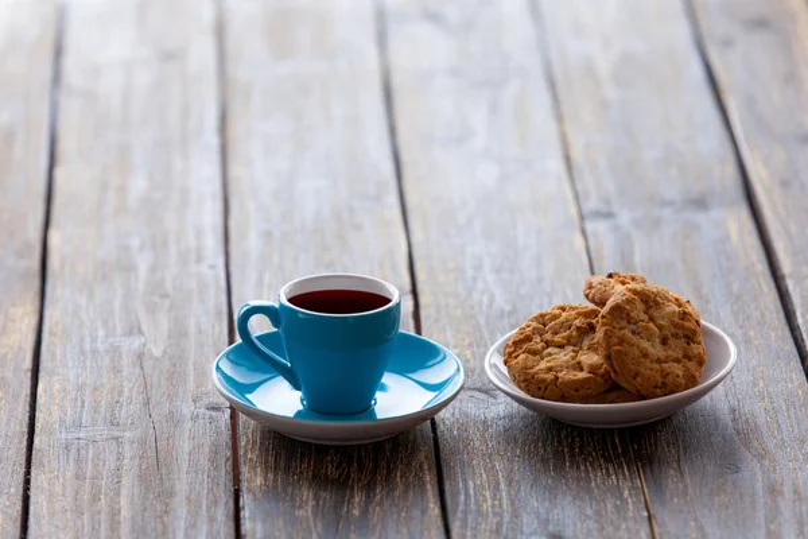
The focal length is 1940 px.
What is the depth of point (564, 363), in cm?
96.8
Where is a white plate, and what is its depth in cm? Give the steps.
Position in the image: (625, 410)
Edges: (498, 388), (725, 377)
Span in pixels = √((725 − 498)² + (388 − 377)²) = 227 px
Real span ≈ 11.3 cm
Depth = focal length × real span / span in pixels = 1940 × 11.3 / 227 = 96.6 cm
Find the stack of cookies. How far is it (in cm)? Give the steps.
Position in the image: (610, 344)
Edges: (505, 360), (699, 330)
Span in pixels = √((699 − 505)² + (360 − 330)²) = 196 px
Real span ≈ 9.7 cm
Depth = focal length × real span / span in pixels = 1940 × 9.7 / 196 = 96.0 cm
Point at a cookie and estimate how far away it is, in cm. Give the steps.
Position in the image: (558, 355)
Edges: (505, 345), (608, 369)
Span in pixels = √((608 − 505)² + (369 − 345)²) = 106 px
Real span ≈ 5.3 cm
Depth = focal length × real span / span in pixels = 1940 × 5.3 / 106 = 97.0 cm
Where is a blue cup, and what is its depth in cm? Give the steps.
Position in the image: (329, 342)
Edges: (239, 315), (387, 360)
Span in pixels = √((387 − 239)² + (360 − 315)²) = 155 px
Real span ≈ 7.7 cm
Depth = focal length × real span / span in pixels = 1940 × 7.7 / 155 = 96.4 cm
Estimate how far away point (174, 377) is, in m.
1.07
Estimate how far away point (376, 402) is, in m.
0.99
